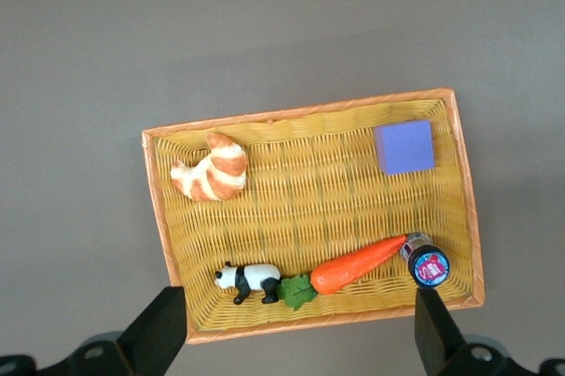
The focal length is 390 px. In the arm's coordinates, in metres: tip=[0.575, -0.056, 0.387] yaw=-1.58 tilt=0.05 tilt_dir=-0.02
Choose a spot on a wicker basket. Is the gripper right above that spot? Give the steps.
Wicker basket: at (316, 200)
Where the gripper would land: (318, 197)
Error right in the image ≈ -0.003 m
Error up in the image ≈ -0.004 m
Image right, in the arm's axes = (cos(yaw), sin(yaw)) = (cos(-1.58), sin(-1.58)) = (-0.009, -1.000)
Image up, in the arm's axes = (-sin(yaw), cos(yaw)) = (1.000, -0.009)
Move = error right × image right + error up × image up = -0.003 × (-0.009, -1.000) + (-0.004) × (1.000, -0.009) = (-0.004, 0.003) m
Goal = tip + move = (0.575, -0.056) + (-0.004, 0.003) = (0.571, -0.053) m
Length of the move = √((-0.004)² + 0.003²) = 0.005 m
Lined up (within 0.02 m)? 0.005 < 0.02, so yes
